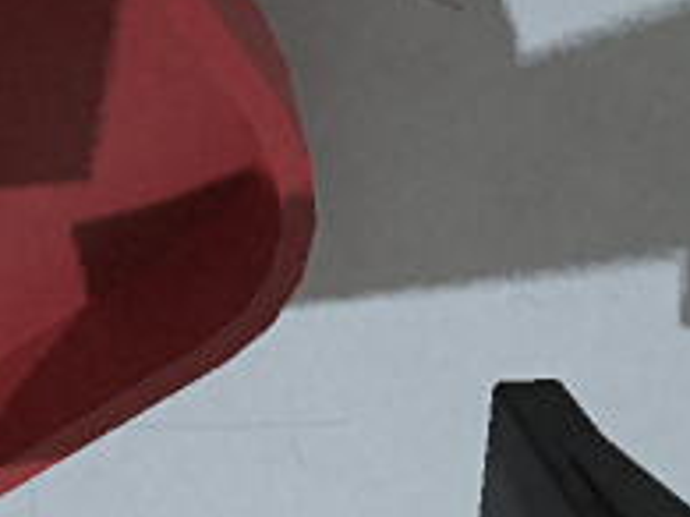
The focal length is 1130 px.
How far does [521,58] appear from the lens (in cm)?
14.9

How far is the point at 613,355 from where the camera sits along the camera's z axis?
173mm

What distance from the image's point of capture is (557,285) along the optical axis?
16.6 cm

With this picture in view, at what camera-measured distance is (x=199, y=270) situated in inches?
5.56

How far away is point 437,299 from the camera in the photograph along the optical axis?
0.164 m

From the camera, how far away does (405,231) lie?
0.159m
